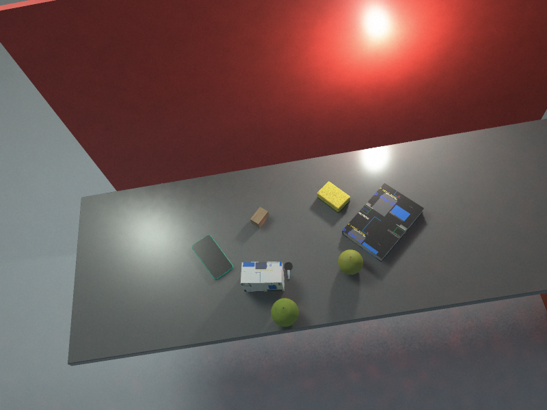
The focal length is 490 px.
The distance from the camera to the phone at <212, 257> is 5 feet.
Seen from the camera, the book at <382, 221> lies at a depth of 5 feet.
Of point <50, 355> and point <404, 219>, nearest the camera position is point <404, 219>.
The range from the camera to point <411, 203> is 5 feet.
The distance between the lens and the block at <260, 217> is 5 feet.
Of the two, point <97, 66> and point <513, 348>, the one nearest the camera is point <97, 66>.
From the viewpoint of this photo, the box at <262, 276> is 5 feet away.
